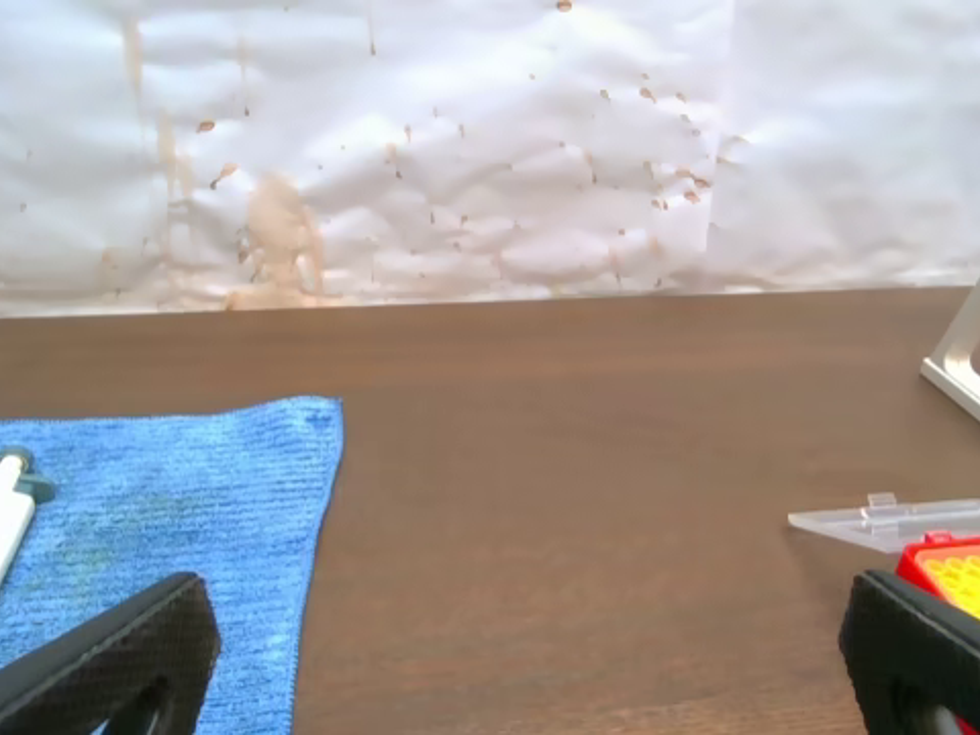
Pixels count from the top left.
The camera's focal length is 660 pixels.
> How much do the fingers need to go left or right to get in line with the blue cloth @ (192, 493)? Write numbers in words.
Twenty centimetres to the left.
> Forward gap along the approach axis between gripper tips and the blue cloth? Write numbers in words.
Twenty-three centimetres.
